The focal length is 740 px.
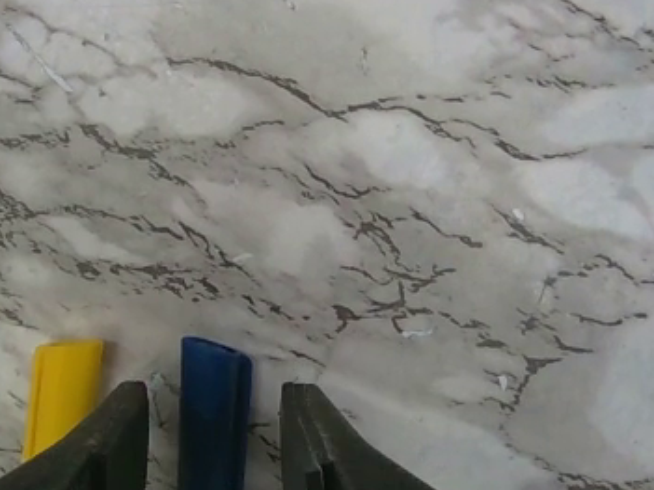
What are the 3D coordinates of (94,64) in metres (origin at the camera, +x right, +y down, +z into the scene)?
(-0.047, -0.036, 0.146)

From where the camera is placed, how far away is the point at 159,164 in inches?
5.86

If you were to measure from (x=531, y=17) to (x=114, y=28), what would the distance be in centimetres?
8.3

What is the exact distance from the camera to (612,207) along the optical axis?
6.18 inches

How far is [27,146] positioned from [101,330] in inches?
1.61

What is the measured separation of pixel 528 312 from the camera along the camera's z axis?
0.516 feet

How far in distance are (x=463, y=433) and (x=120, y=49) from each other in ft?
0.350

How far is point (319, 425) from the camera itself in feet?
0.369

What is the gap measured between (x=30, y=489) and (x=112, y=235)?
0.239 ft

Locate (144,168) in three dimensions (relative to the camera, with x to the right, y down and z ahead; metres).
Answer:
(-0.037, -0.016, 0.149)

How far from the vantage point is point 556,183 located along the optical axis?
15.6 cm

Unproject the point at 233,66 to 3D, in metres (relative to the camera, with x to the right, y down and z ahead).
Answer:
(-0.019, -0.036, 0.149)

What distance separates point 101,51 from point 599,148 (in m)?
0.102

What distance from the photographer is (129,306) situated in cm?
15.0

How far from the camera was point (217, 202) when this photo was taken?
15.0cm

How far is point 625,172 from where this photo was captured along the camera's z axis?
0.157m

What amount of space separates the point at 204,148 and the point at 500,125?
6.0cm

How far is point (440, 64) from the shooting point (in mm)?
152
